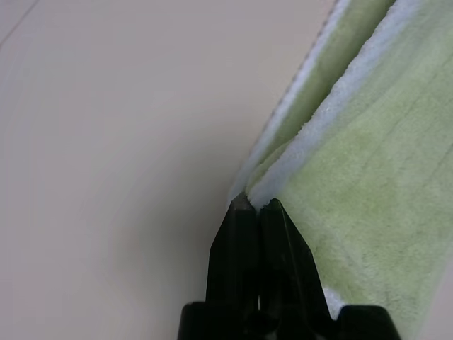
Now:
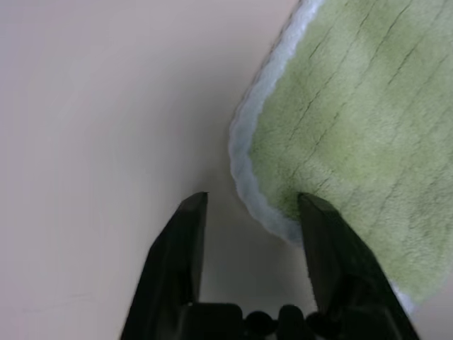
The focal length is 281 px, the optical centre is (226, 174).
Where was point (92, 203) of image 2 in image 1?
[83, 261]
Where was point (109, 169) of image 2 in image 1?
[103, 228]
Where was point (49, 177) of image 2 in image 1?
[44, 235]
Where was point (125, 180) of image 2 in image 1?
[117, 240]
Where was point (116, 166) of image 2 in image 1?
[110, 225]
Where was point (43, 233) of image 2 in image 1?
[28, 292]
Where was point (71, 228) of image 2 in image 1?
[58, 287]
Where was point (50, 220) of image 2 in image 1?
[38, 279]
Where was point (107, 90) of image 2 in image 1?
[110, 156]
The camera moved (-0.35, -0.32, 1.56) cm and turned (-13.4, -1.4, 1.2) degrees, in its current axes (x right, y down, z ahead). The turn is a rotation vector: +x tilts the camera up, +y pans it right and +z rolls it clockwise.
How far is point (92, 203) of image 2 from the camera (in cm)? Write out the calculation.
Same point in image 1: (83, 261)
Lens distortion: small
With the camera's turn undone = (83, 261) rotated by (13.4, 1.4, -1.2) degrees = (99, 195)
Shift in y = 195 - 203 = -8 px, too small to triangulate
Depth by eye ≈ 16.8 cm
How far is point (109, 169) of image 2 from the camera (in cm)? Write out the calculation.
Same point in image 1: (103, 228)
Lens distortion: small
With the camera's turn undone = (103, 228) rotated by (13.4, 1.4, -1.2) degrees = (114, 164)
Shift in x = 114 - 109 = 5 px, too small to triangulate
Depth by eye ≈ 16.5 cm
